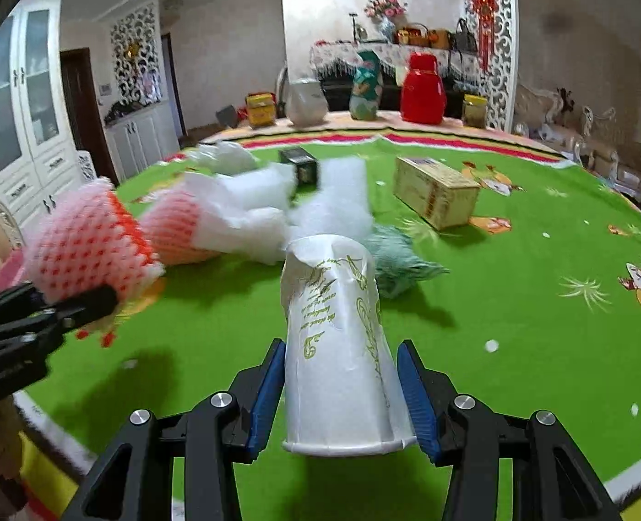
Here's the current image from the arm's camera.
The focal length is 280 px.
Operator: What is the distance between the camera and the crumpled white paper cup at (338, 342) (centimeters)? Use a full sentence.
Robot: The distance from the camera to the crumpled white paper cup at (338, 342) comes out to 8.7 centimetres.
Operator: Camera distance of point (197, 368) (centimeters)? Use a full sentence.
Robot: By my estimate, point (197, 368) is 17.3 centimetres from the camera.
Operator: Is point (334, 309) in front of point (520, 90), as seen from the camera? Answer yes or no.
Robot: Yes.
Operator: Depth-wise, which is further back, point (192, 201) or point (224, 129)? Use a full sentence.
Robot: Between point (224, 129) and point (192, 201), the one that lies farther from the camera is point (224, 129).
